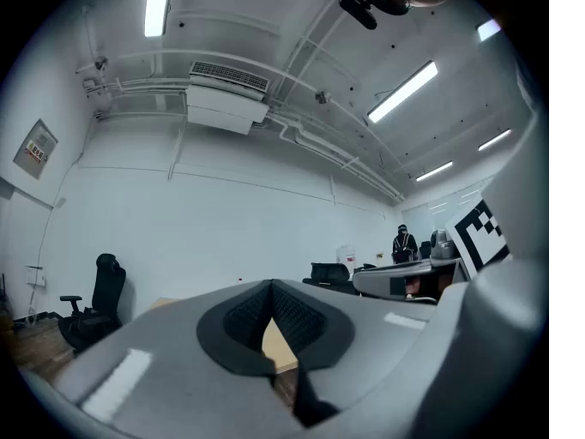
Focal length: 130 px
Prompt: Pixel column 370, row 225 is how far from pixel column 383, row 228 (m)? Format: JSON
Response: {"result_m": 1.01}

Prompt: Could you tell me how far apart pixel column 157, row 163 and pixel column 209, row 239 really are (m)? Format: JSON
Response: {"result_m": 1.19}

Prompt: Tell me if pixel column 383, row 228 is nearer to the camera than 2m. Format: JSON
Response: {"result": false}

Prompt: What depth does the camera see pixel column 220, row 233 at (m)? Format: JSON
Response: {"result_m": 1.38}

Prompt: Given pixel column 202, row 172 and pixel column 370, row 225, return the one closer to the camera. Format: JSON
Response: {"result": "pixel column 202, row 172"}

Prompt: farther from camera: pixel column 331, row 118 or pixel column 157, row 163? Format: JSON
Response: {"result": "pixel column 331, row 118"}

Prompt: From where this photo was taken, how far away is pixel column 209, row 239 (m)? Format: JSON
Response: {"result_m": 1.31}

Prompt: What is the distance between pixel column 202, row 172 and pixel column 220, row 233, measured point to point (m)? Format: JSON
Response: {"result_m": 0.82}

